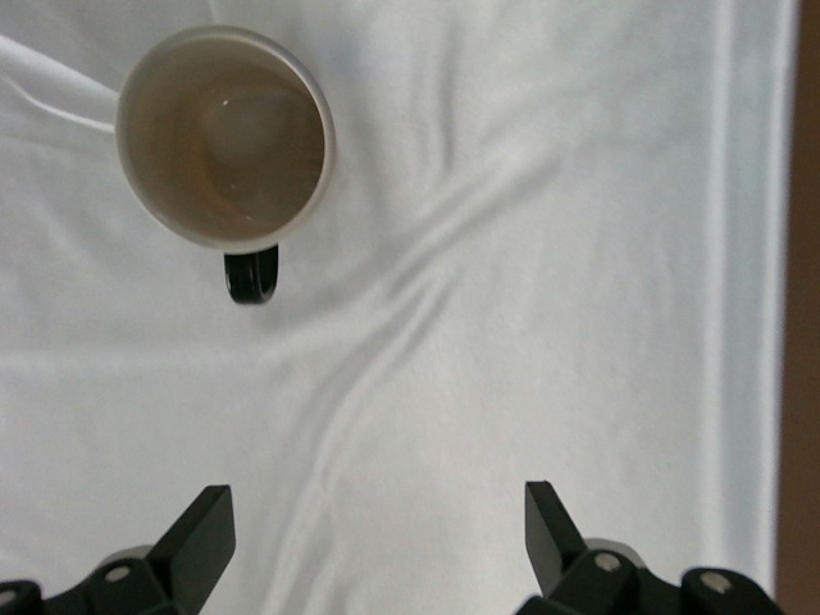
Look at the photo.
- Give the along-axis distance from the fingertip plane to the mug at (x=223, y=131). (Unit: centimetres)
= 13.5
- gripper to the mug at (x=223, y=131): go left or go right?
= left
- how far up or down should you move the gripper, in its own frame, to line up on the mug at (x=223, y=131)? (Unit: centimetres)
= up: 14.6
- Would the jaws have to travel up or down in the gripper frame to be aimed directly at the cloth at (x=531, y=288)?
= up
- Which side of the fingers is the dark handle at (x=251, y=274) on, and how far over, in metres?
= left: 0.069
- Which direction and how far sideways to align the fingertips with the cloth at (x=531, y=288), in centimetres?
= right: 8.9
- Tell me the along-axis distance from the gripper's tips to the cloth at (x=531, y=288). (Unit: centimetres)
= 16.4
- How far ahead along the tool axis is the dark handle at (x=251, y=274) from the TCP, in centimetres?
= 9.2
